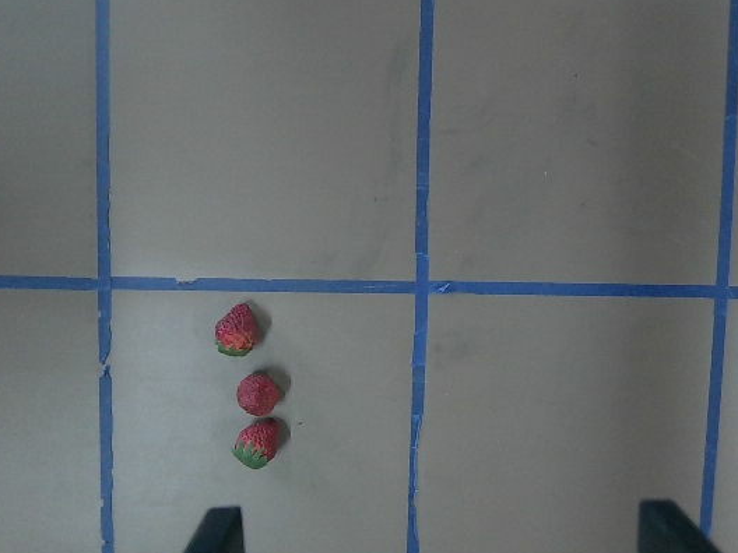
The spot at <158, 140> is at a depth of 49 cm.
The camera depth at the spot at <130, 212> is 50 cm.
The spot at <105, 253> lies at roughly 50 cm from the camera.
From the viewpoint of this photo, the spot at <55, 178> is 49 cm away.
The camera depth at the spot at <556, 52> is 49 cm.
In camera coordinates, the spot at <73, 116> has a depth of 49 cm.
